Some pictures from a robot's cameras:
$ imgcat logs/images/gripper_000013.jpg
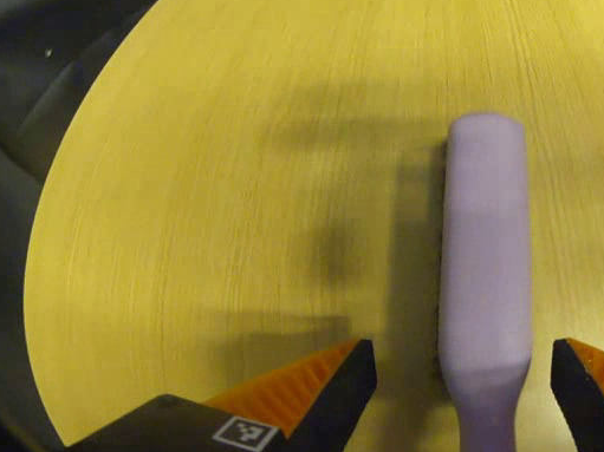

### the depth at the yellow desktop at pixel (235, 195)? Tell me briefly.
I'd estimate 24.0 cm.

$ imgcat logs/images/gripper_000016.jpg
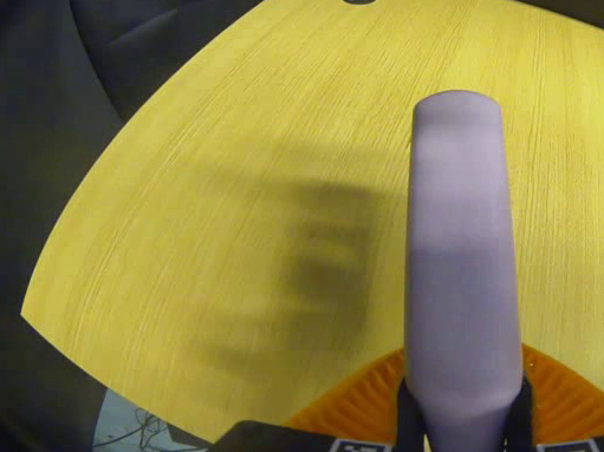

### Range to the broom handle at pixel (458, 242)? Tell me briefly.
Looks like 10.4 cm.

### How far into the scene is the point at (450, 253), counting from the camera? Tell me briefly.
The depth is 10.4 cm.

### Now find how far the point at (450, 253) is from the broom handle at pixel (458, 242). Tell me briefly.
I'd say 0.4 cm.

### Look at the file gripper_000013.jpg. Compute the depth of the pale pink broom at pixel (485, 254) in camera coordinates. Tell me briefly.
Approximately 13.1 cm.

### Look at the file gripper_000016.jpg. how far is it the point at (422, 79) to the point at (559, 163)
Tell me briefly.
Close to 18.0 cm.

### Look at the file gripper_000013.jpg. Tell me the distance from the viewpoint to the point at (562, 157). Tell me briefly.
That's 17.9 cm.

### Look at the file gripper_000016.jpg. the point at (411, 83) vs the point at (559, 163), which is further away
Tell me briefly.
My answer is the point at (411, 83).

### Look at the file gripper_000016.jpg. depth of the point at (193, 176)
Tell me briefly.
The camera is 33.6 cm from the point at (193, 176).

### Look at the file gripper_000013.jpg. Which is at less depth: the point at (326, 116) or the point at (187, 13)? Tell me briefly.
The point at (326, 116) is nearer.

